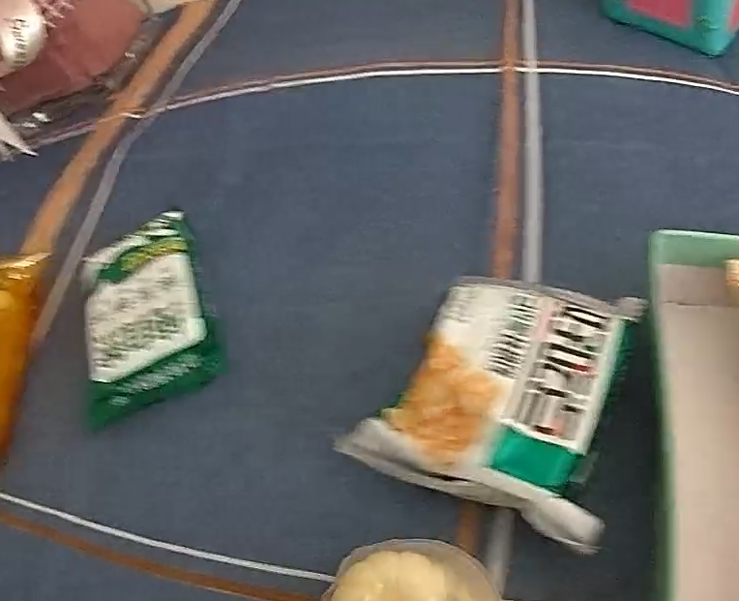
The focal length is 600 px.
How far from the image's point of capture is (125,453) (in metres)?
0.183

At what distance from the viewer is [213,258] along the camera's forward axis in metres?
0.227

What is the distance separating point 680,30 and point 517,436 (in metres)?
0.255

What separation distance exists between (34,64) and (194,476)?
0.997ft

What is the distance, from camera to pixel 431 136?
0.791 ft

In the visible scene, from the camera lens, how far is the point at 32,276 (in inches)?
8.85

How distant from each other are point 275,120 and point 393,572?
8.86 inches

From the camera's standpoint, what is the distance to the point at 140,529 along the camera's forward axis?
0.165 metres

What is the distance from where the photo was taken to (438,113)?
0.818 ft

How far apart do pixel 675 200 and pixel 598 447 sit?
0.343 feet

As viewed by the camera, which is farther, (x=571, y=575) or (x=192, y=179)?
(x=192, y=179)

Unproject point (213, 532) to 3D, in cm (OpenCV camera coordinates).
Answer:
(-4.6, 6.7, 16.0)

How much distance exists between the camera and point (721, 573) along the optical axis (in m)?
0.123

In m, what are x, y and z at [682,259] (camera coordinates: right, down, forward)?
(0.091, -0.017, 0.158)

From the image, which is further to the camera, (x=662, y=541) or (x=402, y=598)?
(x=662, y=541)

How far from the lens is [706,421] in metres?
0.149

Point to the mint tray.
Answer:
(675, 422)

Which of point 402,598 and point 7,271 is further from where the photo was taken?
point 7,271

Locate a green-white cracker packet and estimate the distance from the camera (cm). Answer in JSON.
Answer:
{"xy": [499, 403], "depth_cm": 13.8}
